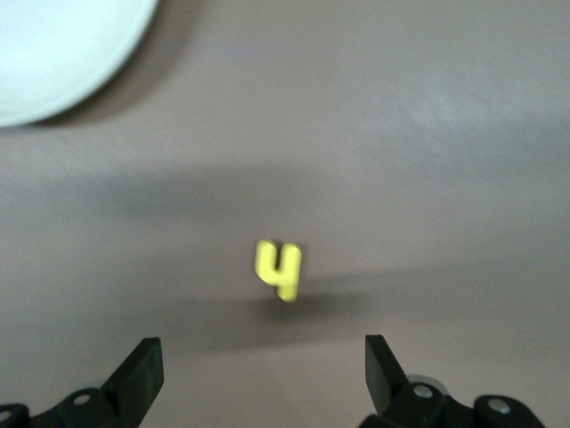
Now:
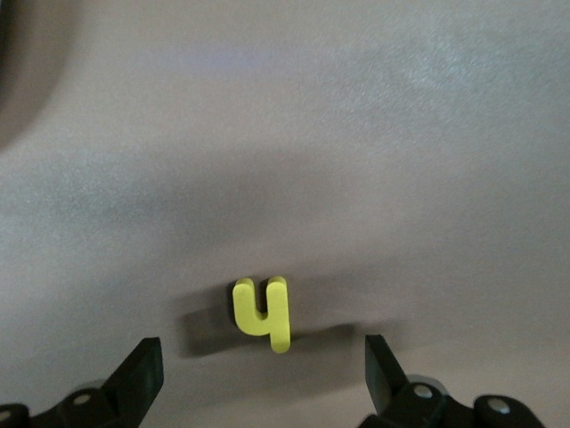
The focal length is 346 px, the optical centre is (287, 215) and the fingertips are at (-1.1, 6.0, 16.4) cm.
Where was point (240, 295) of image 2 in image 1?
[262, 251]
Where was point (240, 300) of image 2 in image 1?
[262, 255]
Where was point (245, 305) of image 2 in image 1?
[265, 260]
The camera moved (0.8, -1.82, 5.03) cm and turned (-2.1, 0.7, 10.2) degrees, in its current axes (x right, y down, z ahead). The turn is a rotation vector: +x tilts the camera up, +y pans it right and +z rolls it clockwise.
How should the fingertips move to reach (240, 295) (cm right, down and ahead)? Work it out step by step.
Same point in image 1: (262, 251)
Lens distortion: small
Without the rotation = (262, 251) rotated by (2.1, -0.7, -10.2) degrees = (263, 243)
Shift in y = 243 - 295 = -52 px
Pixels from centre = 243 - 215 = 28 px
Depth = (focal length · move down - pixels from centre · move ahead) / shift = (346 · (-1.82) - 28 · 5.03) / (-52) = (-629.72 - 140.84) / (-52) = -770.56 / (-52) = 14.8 cm
Right of the camera = (x - centre x) · depth / focal length = (240 - 287) · 14.8 / 346 = -2.0 cm
Down from the camera = (y - centre y) · depth / focal length = (295 - 215) · 14.8 / 346 = 3.4 cm
From the fingertips = (right, down, depth) - fingertips = (-2.0, 3.4, 14.8) - (-1.1, 6.0, 16.4) = (-0.9, -2.6, -1.6) cm
Between the fingers? no
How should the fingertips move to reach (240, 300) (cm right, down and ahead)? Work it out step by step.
Same point in image 1: (262, 255)
Lens distortion: small
Without the rotation = (262, 255) rotated by (2.1, -0.7, -10.2) degrees = (264, 246)
Shift in y = 246 - 300 = -54 px
Pixels from centre = 246 - 215 = 31 px
Depth = (focal length · move down - pixels from centre · move ahead) / shift = (346 · (-1.82) - 31 · 5.03) / (-54) = (-629.72 - 155.93) / (-54) = -785.65 / (-54) = 14.5 cm
Right of the camera = (x - centre x) · depth / focal length = (240 - 287) · 14.5 / 346 = -2.0 cm
Down from the camera = (y - centre y) · depth / focal length = (300 - 215) · 14.5 / 346 = 3.6 cm
From the fingertips = (right, down, depth) - fingertips = (-2.0, 3.6, 14.5) - (-1.1, 6.0, 16.4) = (-0.9, -2.4, -1.9) cm
Between the fingers? no
